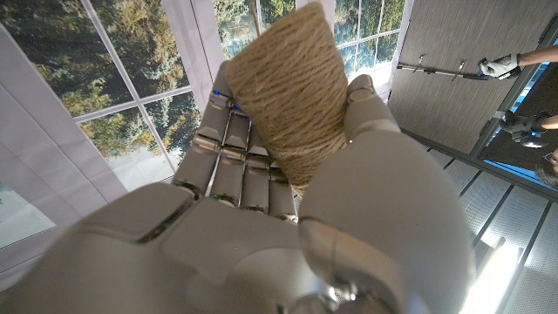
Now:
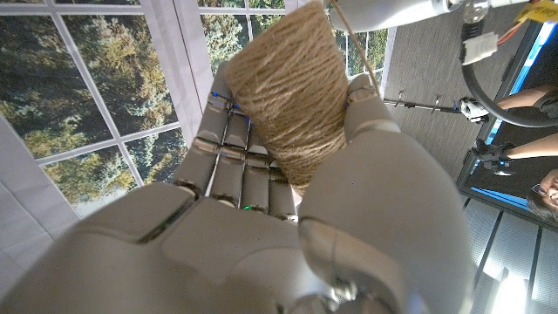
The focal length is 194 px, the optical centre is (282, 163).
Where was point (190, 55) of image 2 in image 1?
[198, 18]
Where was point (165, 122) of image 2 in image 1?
[178, 85]
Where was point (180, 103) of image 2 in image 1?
[191, 67]
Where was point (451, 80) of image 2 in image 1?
[480, 42]
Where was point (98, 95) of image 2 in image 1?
[118, 59]
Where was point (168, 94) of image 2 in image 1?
[179, 58]
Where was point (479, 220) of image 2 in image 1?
[487, 192]
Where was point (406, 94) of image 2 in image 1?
[427, 59]
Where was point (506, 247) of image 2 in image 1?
[509, 217]
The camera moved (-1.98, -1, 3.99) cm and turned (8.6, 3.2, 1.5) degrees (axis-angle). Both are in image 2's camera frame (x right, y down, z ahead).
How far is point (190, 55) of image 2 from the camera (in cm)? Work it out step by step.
Same point in image 1: (198, 18)
Lens distortion: small, but non-square pixels can throw off triangulation
Depth ≈ 41.9 cm
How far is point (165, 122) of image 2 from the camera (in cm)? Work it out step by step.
Same point in image 1: (178, 85)
Lens distortion: small
With the camera's turn undone = (178, 85) rotated by (-8.6, -3.2, -1.5) degrees = (167, 118)
Shift in y = 118 - 122 = -4 px, too small to triangulate
Depth ≈ 43.4 cm
